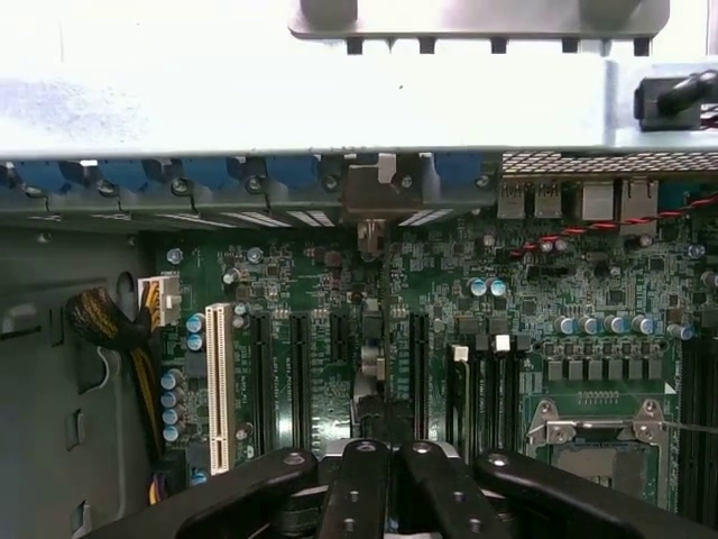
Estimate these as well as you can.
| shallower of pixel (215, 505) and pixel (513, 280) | Pixel (215, 505). |
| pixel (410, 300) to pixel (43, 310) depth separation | 7.1 centimetres. |
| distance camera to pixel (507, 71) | 7.6 centimetres. |
